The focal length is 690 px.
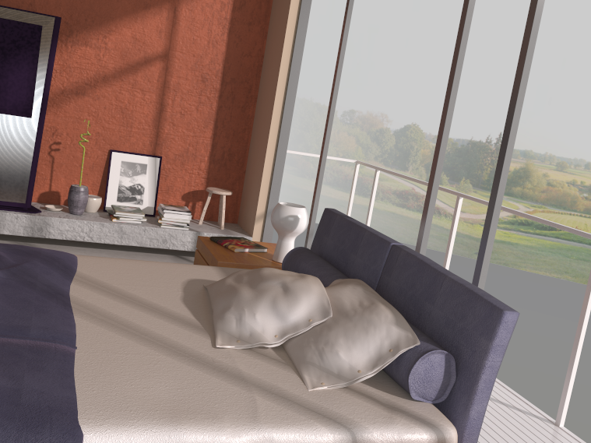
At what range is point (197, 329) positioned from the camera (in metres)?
2.66

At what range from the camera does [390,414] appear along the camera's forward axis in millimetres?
2181

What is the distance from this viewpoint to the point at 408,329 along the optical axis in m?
2.43

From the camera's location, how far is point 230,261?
3.85 metres

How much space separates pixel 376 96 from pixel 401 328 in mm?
20956

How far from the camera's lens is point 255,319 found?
263 cm

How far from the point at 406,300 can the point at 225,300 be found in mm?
727

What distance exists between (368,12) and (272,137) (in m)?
17.9

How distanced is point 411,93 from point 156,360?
21.0 metres

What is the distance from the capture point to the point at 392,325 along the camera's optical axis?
245 centimetres

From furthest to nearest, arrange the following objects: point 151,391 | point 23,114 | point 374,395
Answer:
point 23,114, point 374,395, point 151,391

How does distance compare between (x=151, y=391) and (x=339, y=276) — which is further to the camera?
(x=339, y=276)

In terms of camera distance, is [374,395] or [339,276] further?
[339,276]

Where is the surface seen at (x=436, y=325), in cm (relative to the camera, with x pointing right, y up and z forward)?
(52, -38, 253)

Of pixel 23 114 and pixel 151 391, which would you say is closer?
pixel 151 391

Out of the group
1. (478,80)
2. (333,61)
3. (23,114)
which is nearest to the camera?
(23,114)

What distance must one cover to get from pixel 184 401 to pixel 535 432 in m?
2.15

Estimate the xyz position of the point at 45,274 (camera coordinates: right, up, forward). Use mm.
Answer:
(-1062, -224, 2957)

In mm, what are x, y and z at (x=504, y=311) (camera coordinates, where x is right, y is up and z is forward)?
(675, -292, 2232)

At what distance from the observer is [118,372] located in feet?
7.07

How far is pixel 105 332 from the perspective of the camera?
2.47 m

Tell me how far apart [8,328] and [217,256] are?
5.61ft

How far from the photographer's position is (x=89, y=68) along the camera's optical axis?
5984 mm
